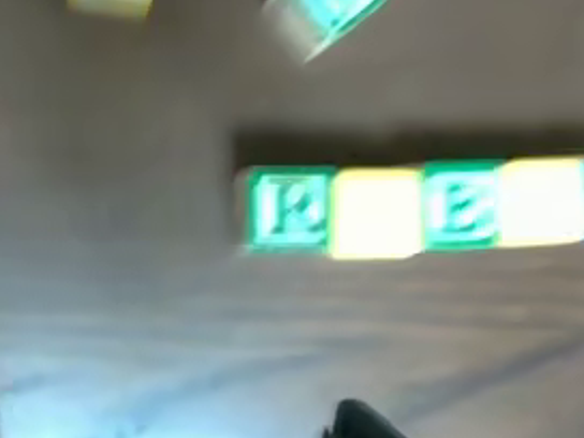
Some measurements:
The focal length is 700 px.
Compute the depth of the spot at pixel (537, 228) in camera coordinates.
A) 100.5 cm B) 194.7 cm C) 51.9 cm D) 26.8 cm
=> D)
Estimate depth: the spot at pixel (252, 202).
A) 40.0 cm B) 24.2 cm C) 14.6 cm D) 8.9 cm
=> B)
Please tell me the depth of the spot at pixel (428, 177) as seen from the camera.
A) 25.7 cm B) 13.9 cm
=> A)
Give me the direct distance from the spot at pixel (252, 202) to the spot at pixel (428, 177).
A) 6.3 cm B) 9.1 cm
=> A)
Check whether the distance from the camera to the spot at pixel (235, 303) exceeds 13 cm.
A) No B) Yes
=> B)
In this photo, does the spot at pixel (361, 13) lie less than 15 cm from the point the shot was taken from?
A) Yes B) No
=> B)
